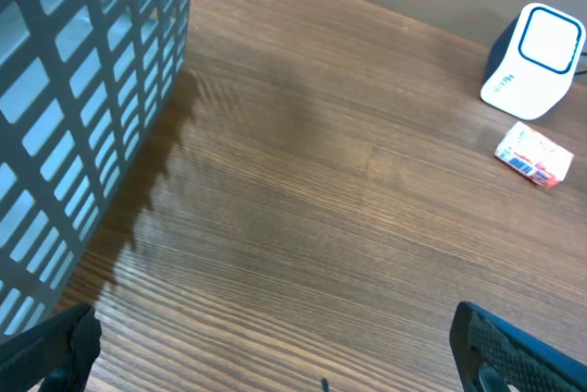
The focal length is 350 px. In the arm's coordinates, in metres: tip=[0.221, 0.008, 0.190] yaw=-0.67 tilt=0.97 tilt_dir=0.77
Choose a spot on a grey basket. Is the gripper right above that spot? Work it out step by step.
Grey basket: at (51, 70)
Spot straight below the gripper: (222, 366)
Error right in the image ≈ -0.090 m
Error up in the image ≈ 0.097 m
Image right, in the arm's axes = (cos(yaw), sin(yaw)) = (cos(-0.67), sin(-0.67)) = (0.784, -0.621)
Image up, in the arm's axes = (-sin(yaw), cos(yaw)) = (0.621, 0.784)
Move = error right * image right + error up * image up = -0.090 * (0.784, -0.621) + 0.097 * (0.621, 0.784) = (-0.010, 0.132) m
Target = tip + move = (0.221, 0.008) + (-0.010, 0.132) = (0.211, 0.140) m
Distance to move = sqrt((-0.010)^2 + 0.132^2) = 0.132 m
Lined up (within 0.02 m)? 0.132 >= 0.02, so no
